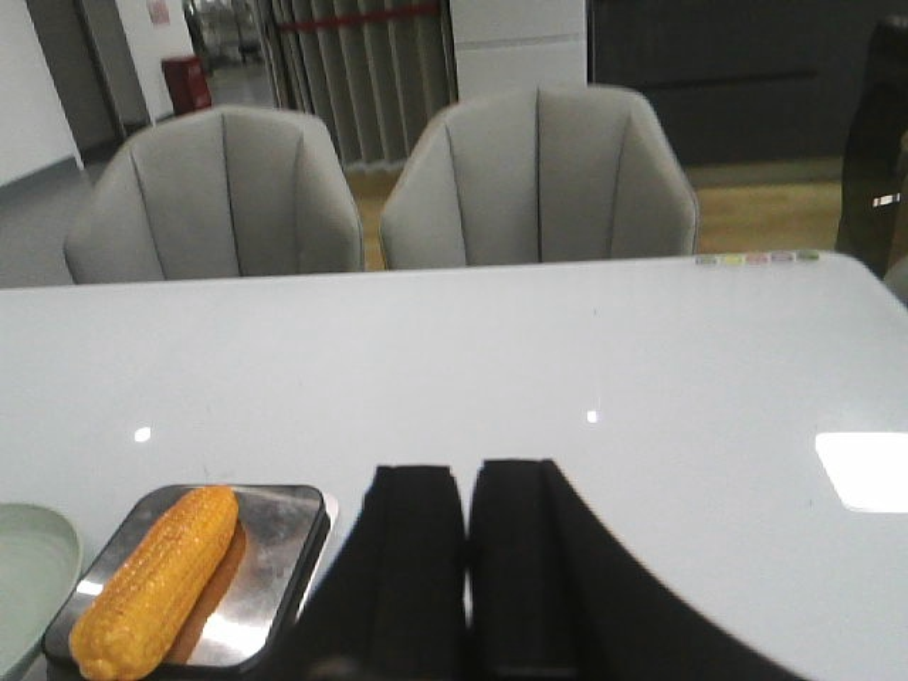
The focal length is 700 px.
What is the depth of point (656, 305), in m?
0.76
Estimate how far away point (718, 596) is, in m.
0.43
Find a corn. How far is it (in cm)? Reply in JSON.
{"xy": [128, 630], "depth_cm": 36.1}
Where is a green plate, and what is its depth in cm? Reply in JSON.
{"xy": [39, 542], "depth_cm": 51.5}
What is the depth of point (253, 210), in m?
1.22
